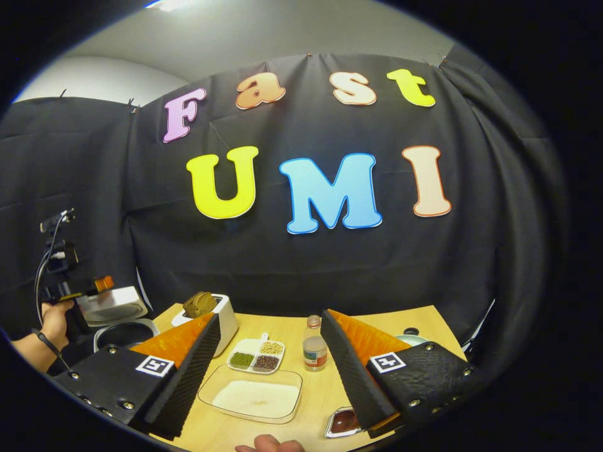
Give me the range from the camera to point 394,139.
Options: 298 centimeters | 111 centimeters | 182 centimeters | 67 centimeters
67 centimeters
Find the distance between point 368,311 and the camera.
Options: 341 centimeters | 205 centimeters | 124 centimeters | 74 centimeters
74 centimeters
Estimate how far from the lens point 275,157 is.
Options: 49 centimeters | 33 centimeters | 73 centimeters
73 centimeters
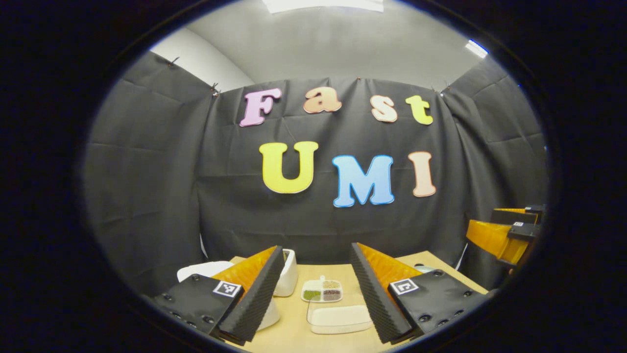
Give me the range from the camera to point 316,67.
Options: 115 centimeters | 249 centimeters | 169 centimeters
169 centimeters
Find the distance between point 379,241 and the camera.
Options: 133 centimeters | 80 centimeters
80 centimeters
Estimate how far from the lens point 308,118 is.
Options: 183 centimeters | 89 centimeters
89 centimeters
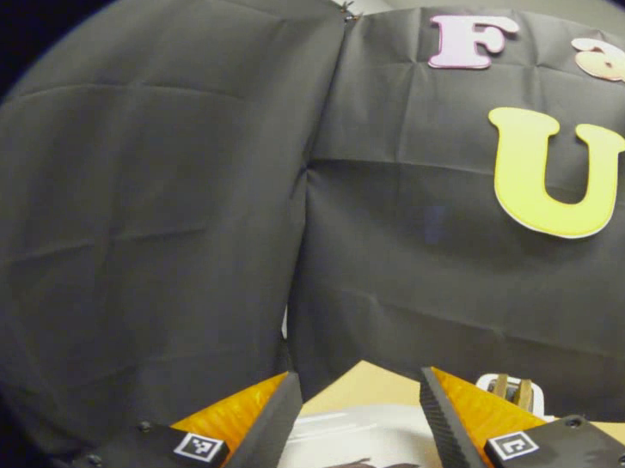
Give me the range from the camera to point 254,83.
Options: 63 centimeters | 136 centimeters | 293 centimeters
63 centimeters
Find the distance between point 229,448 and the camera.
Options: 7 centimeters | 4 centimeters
7 centimeters
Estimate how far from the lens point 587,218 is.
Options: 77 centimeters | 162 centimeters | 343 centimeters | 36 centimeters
36 centimeters
